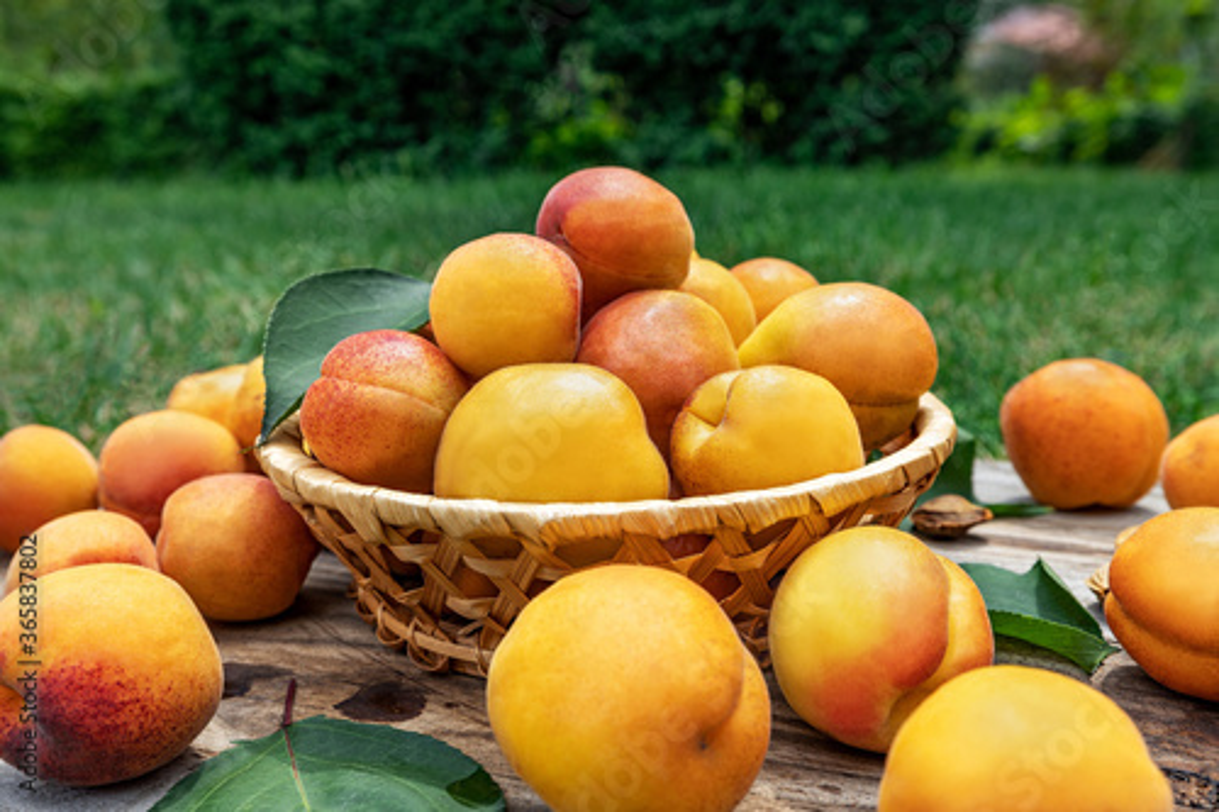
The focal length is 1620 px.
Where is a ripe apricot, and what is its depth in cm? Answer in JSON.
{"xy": [854, 352], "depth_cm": 43.0}
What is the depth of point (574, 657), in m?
0.324
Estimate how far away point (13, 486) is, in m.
0.473
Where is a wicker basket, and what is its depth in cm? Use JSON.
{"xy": [530, 547], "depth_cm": 36.7}
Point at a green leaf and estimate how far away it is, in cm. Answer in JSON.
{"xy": [330, 325], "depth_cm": 45.1}
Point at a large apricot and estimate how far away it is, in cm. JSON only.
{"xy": [549, 440], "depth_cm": 37.7}
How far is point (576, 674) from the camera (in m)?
0.322
